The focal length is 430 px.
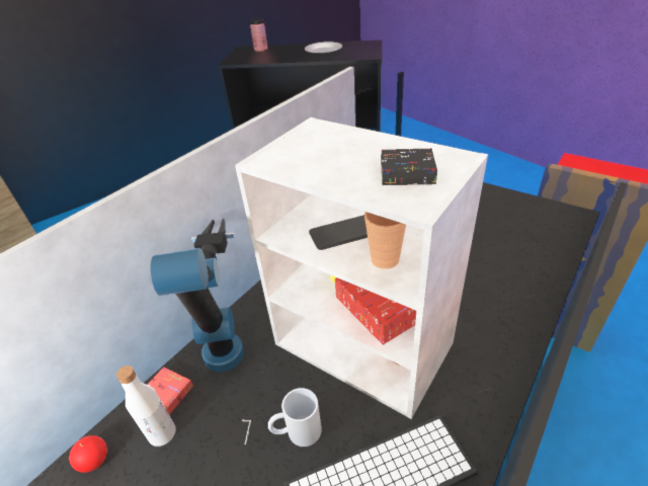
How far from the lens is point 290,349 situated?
3.601 ft

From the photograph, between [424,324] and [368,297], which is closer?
[424,324]

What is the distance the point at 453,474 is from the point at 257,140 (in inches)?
43.09

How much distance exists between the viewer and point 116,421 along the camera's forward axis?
988mm

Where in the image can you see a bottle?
(146, 408)

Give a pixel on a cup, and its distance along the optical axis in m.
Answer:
(384, 240), 0.748 m

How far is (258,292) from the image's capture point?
1.285 metres

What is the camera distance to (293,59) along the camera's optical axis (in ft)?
6.157

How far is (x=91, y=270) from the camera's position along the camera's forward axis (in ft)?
3.560

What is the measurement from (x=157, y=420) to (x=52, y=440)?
496mm

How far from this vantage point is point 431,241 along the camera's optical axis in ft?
2.076

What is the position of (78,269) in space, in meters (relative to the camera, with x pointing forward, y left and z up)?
(1.055, 0.606, -0.066)

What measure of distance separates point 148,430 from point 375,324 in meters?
0.523

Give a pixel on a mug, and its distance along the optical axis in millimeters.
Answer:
[298, 410], 947 millimeters

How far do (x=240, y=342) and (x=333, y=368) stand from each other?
0.249 metres

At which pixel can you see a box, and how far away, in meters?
[408,166], 0.692 meters

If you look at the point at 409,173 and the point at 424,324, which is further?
the point at 424,324

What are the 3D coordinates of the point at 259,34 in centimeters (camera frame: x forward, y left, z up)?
(195.9, 29.5, 95.3)

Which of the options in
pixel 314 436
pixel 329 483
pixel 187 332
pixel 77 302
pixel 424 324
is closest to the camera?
pixel 424 324

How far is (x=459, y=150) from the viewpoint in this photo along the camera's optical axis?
0.779m

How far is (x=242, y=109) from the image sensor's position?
2175mm
